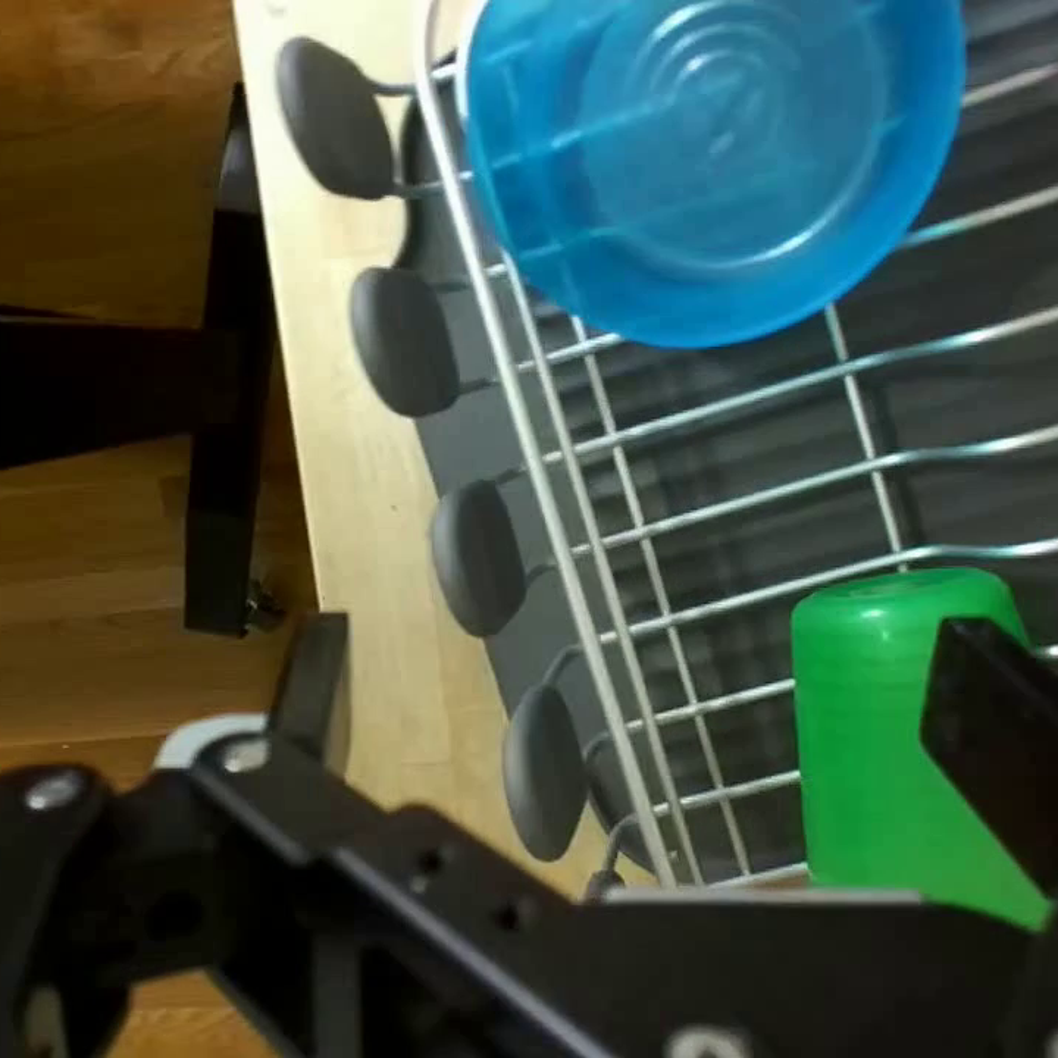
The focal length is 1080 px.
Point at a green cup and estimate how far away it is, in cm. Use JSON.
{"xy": [898, 835], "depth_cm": 28.4}
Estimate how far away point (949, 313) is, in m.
0.335
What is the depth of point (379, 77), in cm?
37.7
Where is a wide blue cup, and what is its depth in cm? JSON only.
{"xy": [709, 137], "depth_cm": 31.6}
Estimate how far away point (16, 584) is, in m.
1.465
